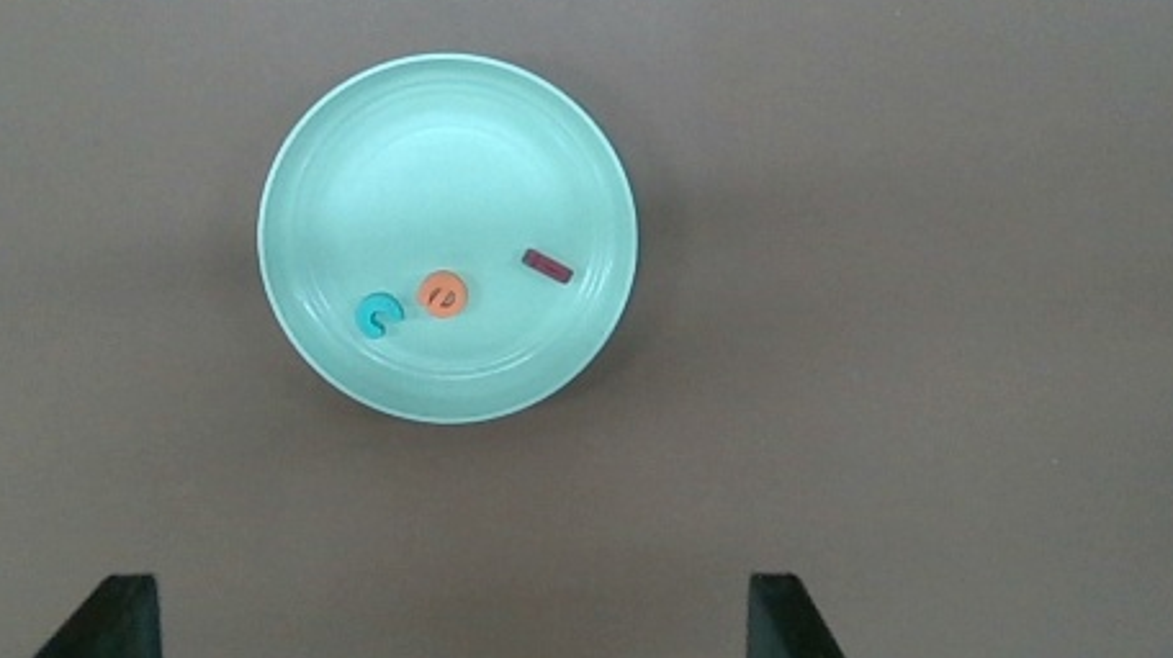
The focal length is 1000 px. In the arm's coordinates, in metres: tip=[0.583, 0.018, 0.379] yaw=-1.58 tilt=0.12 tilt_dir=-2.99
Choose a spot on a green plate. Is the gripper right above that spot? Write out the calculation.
Green plate: at (446, 163)
Where the gripper would land: (486, 188)
Gap right in the image ≈ -0.021 m
Gap up in the image ≈ 0.015 m
Image right, in the arm's axes = (cos(yaw), sin(yaw)) = (cos(-1.58), sin(-1.58)) = (-0.009, -1.000)
Image up, in the arm's axes = (-sin(yaw), cos(yaw)) = (1.000, -0.009)
Move = gap right × image right + gap up × image up = -0.021 × (-0.009, -1.000) + 0.015 × (1.000, -0.009) = (0.015, 0.021) m
Target = tip + move = (0.583, 0.018) + (0.015, 0.021) = (0.598, 0.039) m
Distance to move = √(0.015² + 0.021²) = 0.026 m
Lined up (within 0.02 m)? 0.026 ≥ 0.02, so no
